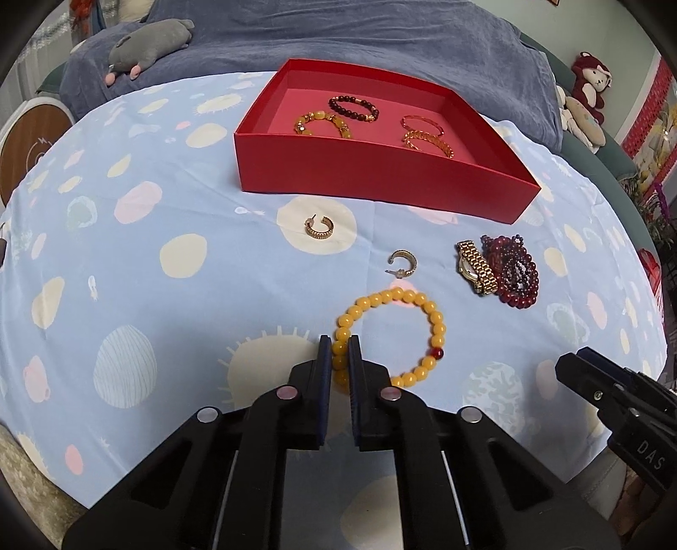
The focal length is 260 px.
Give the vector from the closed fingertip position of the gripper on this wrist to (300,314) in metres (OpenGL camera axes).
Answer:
(-0.020, 0.014, -0.003)

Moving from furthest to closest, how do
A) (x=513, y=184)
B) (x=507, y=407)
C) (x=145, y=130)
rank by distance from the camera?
(x=145, y=130), (x=513, y=184), (x=507, y=407)

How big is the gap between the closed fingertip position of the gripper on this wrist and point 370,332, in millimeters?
18

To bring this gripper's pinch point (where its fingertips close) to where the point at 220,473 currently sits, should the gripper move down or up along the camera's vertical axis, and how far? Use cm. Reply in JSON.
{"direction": "down", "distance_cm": 2.3}

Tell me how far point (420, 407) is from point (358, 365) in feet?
0.107

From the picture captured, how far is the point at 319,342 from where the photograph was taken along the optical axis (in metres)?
0.127

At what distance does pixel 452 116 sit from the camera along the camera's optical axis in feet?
0.969

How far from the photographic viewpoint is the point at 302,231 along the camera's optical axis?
16.3 centimetres

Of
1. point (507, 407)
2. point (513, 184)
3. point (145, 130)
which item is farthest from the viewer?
point (145, 130)

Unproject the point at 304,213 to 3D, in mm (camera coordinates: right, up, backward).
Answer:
(-23, 42, -171)

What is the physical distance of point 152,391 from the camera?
97mm

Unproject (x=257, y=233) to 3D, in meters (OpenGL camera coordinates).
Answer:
(-0.051, 0.026, -0.156)

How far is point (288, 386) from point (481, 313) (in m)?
0.130

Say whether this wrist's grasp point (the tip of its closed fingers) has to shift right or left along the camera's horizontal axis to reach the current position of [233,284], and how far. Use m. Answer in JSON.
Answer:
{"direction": "left", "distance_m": 0.058}

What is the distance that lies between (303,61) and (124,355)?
37.3 cm

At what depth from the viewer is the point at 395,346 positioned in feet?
0.432

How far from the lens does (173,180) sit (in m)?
0.174

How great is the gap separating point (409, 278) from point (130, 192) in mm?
234

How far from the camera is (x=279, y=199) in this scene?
0.175m

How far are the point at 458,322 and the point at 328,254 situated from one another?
89mm

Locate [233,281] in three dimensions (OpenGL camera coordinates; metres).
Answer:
(-0.059, -0.004, -0.137)

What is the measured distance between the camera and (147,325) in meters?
0.114

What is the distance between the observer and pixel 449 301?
152 mm

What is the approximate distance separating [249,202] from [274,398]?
137 mm

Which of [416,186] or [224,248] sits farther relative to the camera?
[416,186]

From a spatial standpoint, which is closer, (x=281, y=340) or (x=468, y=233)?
(x=281, y=340)

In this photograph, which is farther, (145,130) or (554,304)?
(145,130)
